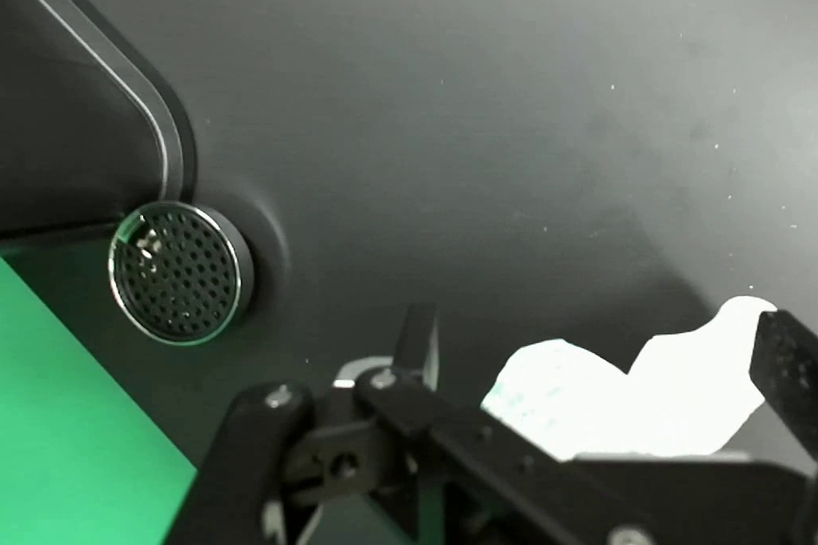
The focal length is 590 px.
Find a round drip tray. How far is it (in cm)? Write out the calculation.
Location: (182, 272)
Opposite edges: (127, 216), (230, 322)
Size in pixels = √((230 - 127)² + (322 - 216)²) = 148 px
Physical size ≈ 8.9 cm
Depth = focal length × physical size / size in pixels = 590 × 8.9 / 148 = 35.5 cm
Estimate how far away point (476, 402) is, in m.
0.37
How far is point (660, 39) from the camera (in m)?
0.32
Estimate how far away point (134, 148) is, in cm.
35.4
